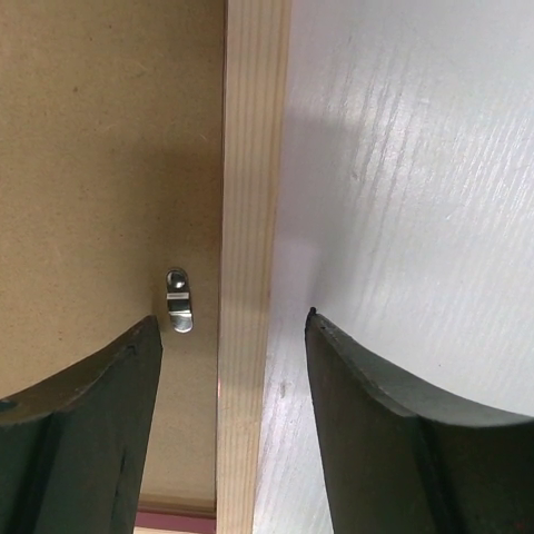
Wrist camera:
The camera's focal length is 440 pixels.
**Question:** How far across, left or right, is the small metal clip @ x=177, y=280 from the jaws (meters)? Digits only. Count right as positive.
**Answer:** -0.019

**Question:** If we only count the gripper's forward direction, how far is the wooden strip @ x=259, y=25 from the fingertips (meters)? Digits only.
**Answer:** 0.048

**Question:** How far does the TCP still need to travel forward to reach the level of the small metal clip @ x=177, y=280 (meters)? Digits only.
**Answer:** 0.021

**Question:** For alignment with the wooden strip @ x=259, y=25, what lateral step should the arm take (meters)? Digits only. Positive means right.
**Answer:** +0.009

